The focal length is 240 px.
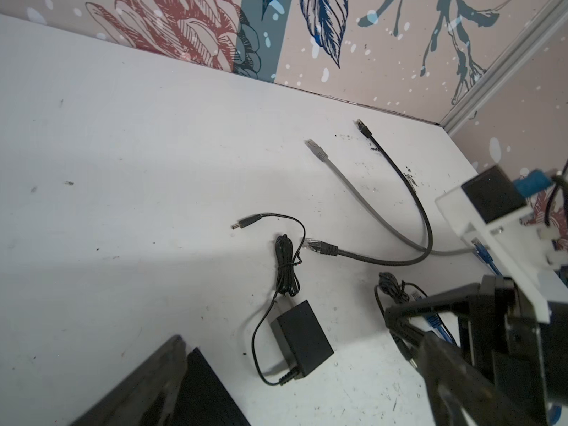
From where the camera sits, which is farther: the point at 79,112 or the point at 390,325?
the point at 79,112

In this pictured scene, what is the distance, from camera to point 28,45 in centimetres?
32.0

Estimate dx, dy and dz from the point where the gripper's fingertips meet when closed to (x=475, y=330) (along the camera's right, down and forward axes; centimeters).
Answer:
(12.4, 2.6, 6.0)

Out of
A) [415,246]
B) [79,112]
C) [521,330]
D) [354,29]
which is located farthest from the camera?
[354,29]

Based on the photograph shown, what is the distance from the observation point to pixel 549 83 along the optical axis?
50.0 centimetres

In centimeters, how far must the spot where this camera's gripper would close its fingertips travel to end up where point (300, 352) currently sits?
12.2

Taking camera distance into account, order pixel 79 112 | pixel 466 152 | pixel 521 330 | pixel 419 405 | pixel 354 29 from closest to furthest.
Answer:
pixel 521 330 → pixel 419 405 → pixel 79 112 → pixel 354 29 → pixel 466 152

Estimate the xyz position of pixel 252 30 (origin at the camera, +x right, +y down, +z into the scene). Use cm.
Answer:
(-5.7, -31.4, 43.9)

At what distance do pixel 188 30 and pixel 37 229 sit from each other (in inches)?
14.68

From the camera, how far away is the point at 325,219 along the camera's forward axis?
324 mm

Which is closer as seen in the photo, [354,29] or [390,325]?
[390,325]

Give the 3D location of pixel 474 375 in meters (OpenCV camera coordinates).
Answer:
(0.056, 0.045, 0.067)

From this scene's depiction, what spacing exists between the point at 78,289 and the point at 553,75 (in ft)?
2.951

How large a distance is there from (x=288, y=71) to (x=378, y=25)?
204 mm

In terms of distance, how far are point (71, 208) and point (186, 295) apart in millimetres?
129

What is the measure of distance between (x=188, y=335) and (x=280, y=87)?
431 mm

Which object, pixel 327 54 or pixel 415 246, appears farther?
pixel 327 54

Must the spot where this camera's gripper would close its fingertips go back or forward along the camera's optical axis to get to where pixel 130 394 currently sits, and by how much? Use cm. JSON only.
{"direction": "back", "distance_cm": 2.4}

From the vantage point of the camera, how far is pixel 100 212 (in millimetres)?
238

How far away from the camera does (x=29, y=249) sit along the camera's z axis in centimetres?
20.6

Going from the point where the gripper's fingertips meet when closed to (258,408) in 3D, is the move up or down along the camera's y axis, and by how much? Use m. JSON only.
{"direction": "down", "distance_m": 0.095}

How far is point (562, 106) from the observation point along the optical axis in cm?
48.0

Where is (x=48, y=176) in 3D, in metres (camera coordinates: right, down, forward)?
(-0.220, -0.033, 0.241)

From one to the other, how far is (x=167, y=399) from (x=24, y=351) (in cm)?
15.9

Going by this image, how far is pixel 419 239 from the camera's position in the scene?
0.366 meters

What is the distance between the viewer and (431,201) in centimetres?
43.7

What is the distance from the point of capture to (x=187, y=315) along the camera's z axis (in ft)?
0.702
